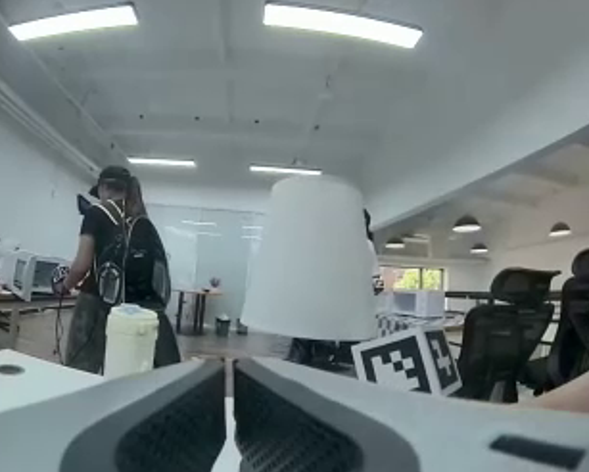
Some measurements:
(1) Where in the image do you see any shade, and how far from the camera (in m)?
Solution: (x=311, y=256), 0.28 m
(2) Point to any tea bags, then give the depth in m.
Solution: no tea bags in this image
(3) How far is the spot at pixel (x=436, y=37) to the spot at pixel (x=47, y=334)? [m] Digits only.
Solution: 5.42
